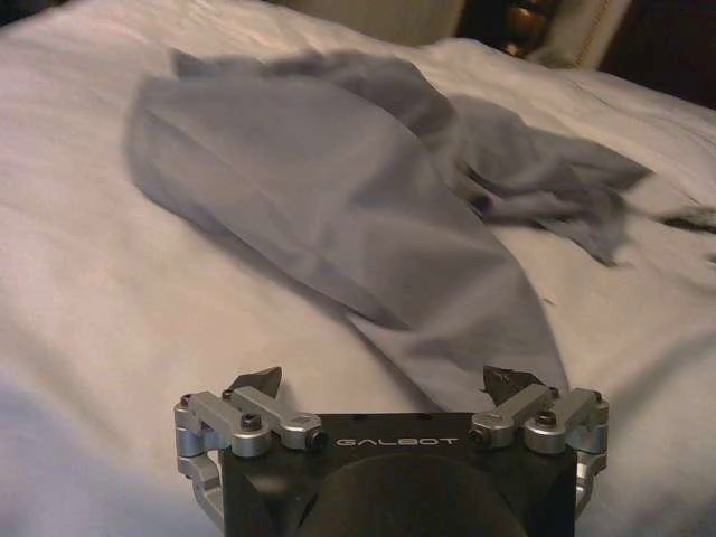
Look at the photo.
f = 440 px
**Question:** Would the spot at (609, 391) be farther from the viewpoint than the spot at (351, 85)?
**Answer:** no

**Question:** From where this photo was taken, how far away is the grey fabric seen at (336, 190)?
**Answer:** 11.2 inches

**Question:** Give me the range from the camera to the spot at (655, 363).
**Answer:** 12.7 inches

**Question:** For the log: distance between the spot at (663, 520) and the grey fabric seen at (336, 190)?
**Answer:** 10.9 inches

**Question:** What's the range from the camera to the spot at (205, 132)?
**Answer:** 12.4 inches

